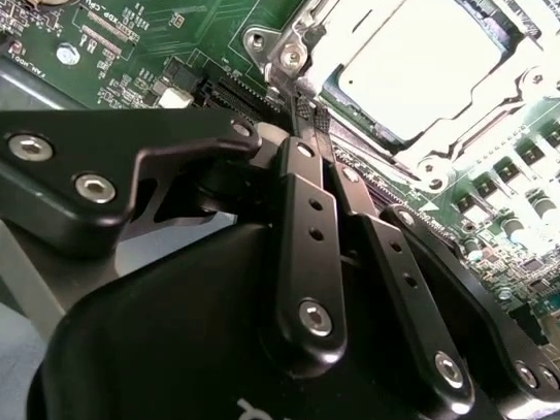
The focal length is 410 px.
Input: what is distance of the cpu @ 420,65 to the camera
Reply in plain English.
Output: It's 13.9 cm away.
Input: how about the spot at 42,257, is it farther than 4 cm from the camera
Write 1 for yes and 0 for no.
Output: 1
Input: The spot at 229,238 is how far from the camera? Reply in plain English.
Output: That's 8.8 cm.
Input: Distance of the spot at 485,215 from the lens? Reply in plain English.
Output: About 17.7 cm.
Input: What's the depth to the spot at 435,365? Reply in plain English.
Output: Close to 7.5 cm.
